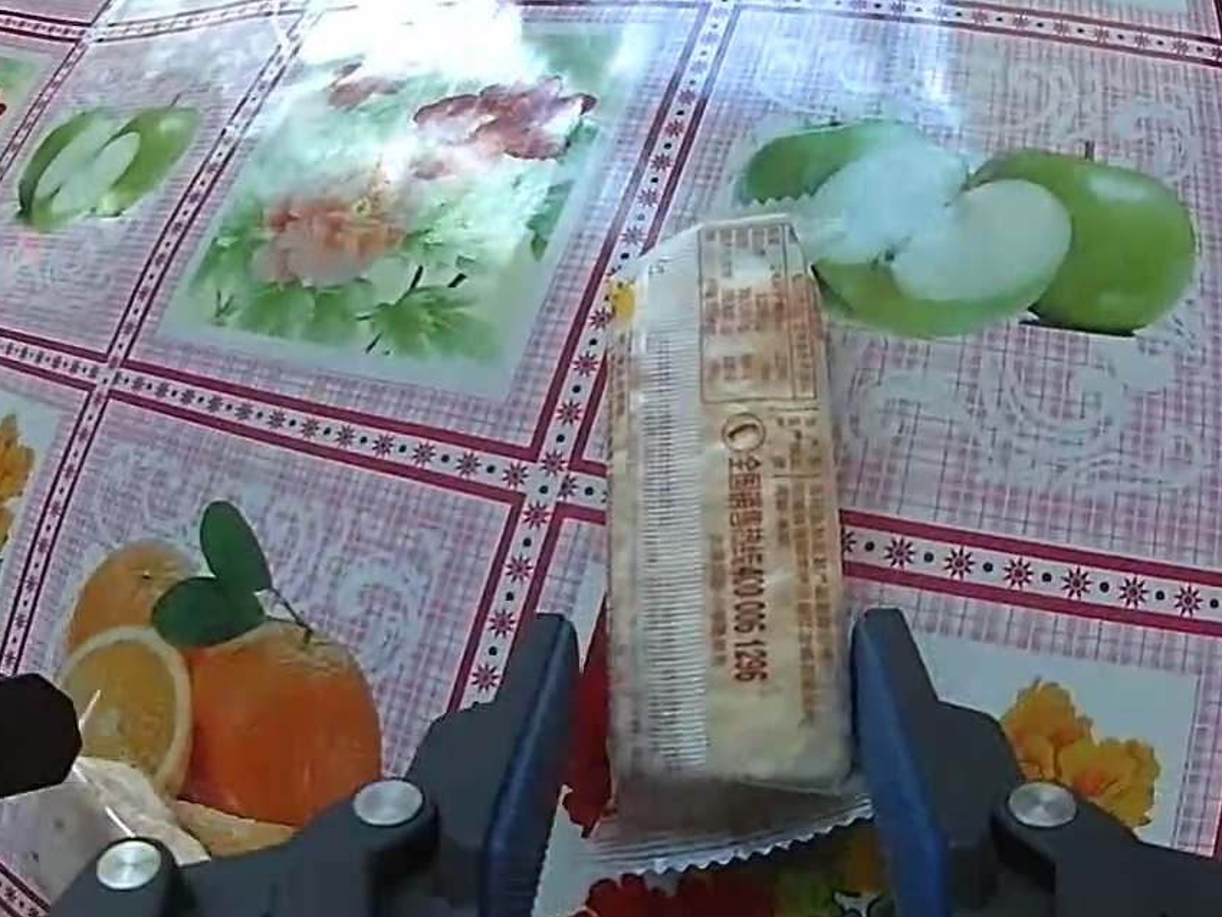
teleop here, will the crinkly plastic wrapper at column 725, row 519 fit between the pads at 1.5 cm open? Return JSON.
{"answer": false}

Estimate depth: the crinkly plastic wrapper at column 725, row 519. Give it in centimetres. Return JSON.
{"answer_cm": 11.8}

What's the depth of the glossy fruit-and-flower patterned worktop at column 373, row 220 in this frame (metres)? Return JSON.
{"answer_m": 0.178}

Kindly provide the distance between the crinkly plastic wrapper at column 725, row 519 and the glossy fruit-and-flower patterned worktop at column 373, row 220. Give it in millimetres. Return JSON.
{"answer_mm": 110}

